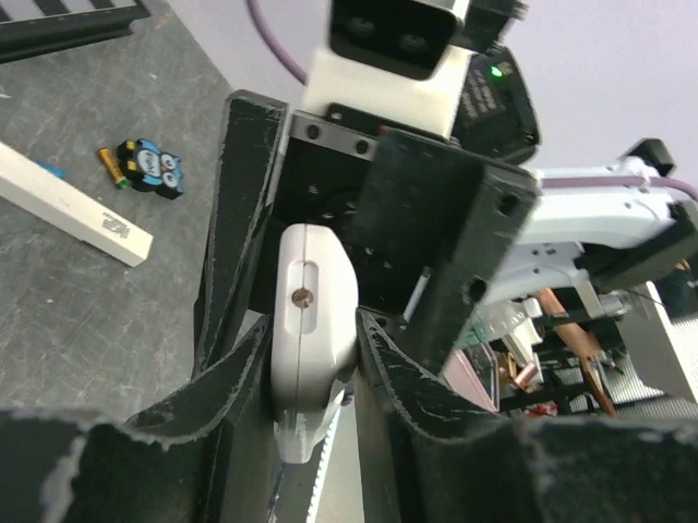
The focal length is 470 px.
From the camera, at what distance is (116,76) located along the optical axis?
1.673 feet

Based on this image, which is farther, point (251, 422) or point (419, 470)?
point (251, 422)

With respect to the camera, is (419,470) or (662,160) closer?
(419,470)

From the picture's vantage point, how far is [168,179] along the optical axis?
1.616ft

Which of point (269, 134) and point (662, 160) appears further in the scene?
point (662, 160)

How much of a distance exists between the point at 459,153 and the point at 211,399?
131 mm

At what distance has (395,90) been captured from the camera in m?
0.185

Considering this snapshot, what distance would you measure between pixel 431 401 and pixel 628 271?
0.422 m

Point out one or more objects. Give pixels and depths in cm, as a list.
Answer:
- small cylinder (109, 163): 44.8 cm
- slim white bar (58, 201): 36.7 cm
- remote control (313, 315): 11.0 cm

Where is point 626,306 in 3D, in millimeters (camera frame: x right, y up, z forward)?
(582, -96, 1023)

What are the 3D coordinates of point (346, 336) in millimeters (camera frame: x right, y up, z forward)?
(-1, -18, 112)

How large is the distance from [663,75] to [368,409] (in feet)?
2.481

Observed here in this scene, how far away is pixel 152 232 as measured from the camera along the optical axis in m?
0.471

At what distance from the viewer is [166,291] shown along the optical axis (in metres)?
0.459

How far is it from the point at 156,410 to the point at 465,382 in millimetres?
957

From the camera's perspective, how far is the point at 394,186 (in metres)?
0.184

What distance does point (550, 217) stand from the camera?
0.361 m

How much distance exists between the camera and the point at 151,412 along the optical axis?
0.237 feet
